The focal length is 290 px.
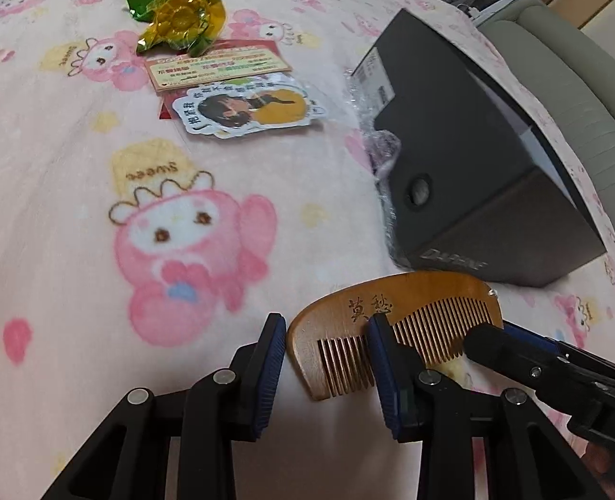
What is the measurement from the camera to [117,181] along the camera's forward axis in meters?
0.11

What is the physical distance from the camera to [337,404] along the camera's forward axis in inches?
4.65

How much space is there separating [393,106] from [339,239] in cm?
13.2

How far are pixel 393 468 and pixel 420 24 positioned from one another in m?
0.33

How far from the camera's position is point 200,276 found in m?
0.12

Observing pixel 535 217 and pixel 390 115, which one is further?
pixel 390 115

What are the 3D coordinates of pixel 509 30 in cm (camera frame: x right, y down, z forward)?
(89.1, -99.3, 79.9)

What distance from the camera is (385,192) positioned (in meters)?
0.20

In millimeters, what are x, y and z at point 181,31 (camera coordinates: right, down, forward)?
(-107, -177, 175)

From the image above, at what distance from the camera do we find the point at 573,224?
0.494 ft

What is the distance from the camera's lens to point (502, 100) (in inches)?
11.79

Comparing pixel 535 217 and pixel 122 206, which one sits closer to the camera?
pixel 122 206

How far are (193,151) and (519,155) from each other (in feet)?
0.55

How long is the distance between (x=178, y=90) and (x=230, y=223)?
10.3 centimetres

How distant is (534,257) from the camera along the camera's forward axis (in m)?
0.20

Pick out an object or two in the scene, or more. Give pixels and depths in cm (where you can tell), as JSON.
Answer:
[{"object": "black DAPHNE box", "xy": [469, 165], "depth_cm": 14.2}, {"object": "wooden comb", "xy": [397, 318], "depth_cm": 12.8}, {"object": "grey cushioned seat", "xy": [588, 103]}, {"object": "sticker", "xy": [249, 108], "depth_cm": 16.8}]

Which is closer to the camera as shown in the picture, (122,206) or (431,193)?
(122,206)

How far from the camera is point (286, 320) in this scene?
4.96 inches
